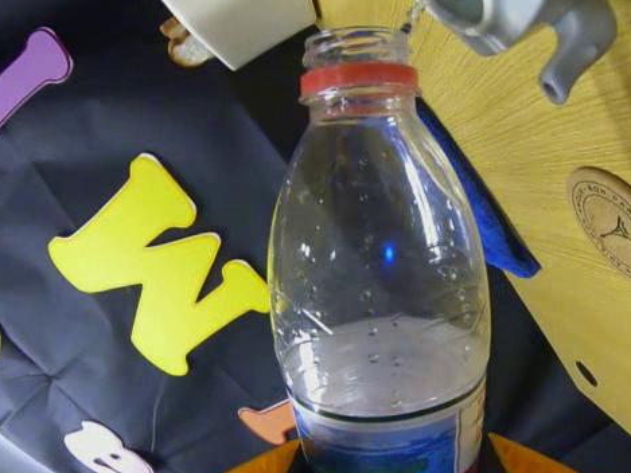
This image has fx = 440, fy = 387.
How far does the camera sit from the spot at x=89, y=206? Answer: 25.4 inches
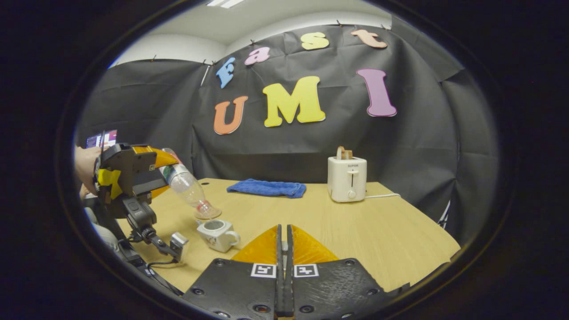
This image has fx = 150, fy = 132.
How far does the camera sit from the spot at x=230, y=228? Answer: 8.9 inches
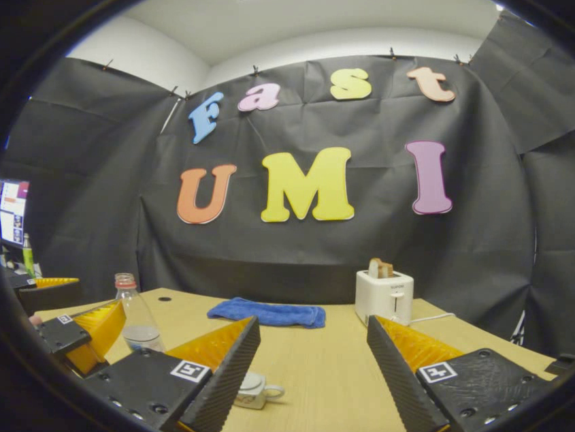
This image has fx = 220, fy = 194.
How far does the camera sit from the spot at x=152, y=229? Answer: 39.1 inches
